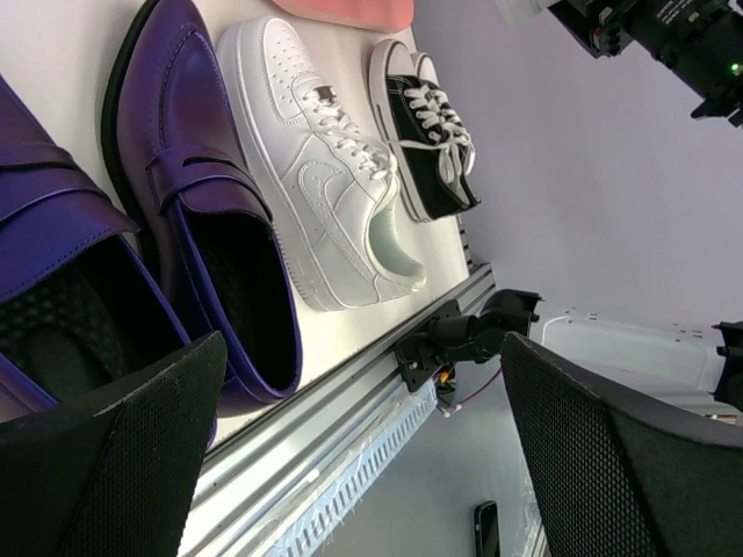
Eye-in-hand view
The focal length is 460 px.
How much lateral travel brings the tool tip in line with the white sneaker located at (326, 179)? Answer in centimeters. Left 3.4 cm.
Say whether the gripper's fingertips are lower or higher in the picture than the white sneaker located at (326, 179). Lower.
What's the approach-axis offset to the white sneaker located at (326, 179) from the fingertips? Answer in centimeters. 23.6 cm.
